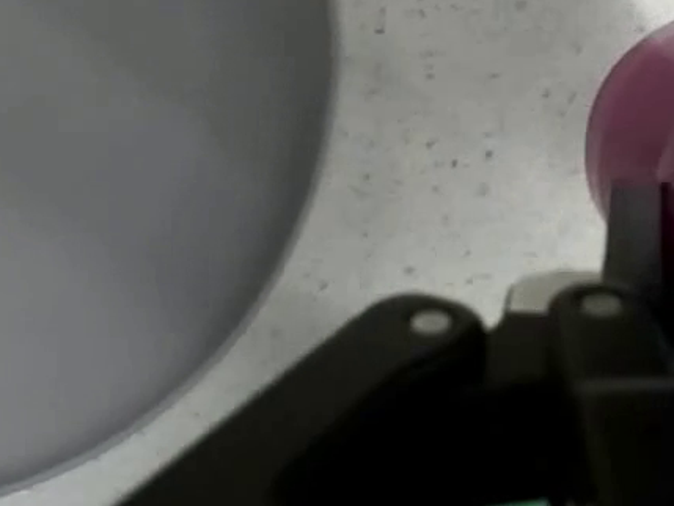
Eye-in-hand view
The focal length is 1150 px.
Depth to pixel (129,258), please.
A) 316 mm B) 149 mm
=> A) 316 mm
Is the distance from the camera to pixel (197,101) smaller than the distance from the camera to pixel (396,371)?
A) Yes B) No
=> B) No
What depth does the camera see pixel (181,5) at?
A) 290 mm B) 177 mm
=> A) 290 mm
